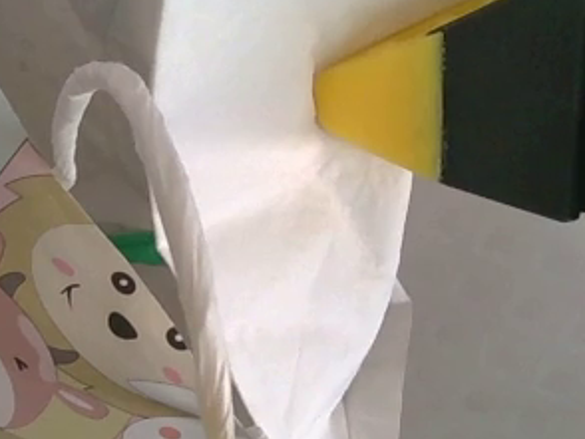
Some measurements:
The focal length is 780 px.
distance from the bag handle @ (186, 263) to the surface at (536, 153) is roughly 13 centimetres
From the camera's viewpoint, the closer of the bag handle @ (186, 263) and the surface at (538, 416) is the bag handle @ (186, 263).
As the crow flies, the surface at (158, 400) to the surface at (562, 161) is 11 centimetres.
In camera coordinates, the surface at (582, 235) has a depth of 66 centimetres.
For the surface at (40, 308) versus the surface at (536, 153), closer to the camera is the surface at (40, 308).
From the lens, the surface at (158, 400) is about 17 centimetres away.
The z-distance from the camera to the surface at (562, 161) is 19 centimetres.
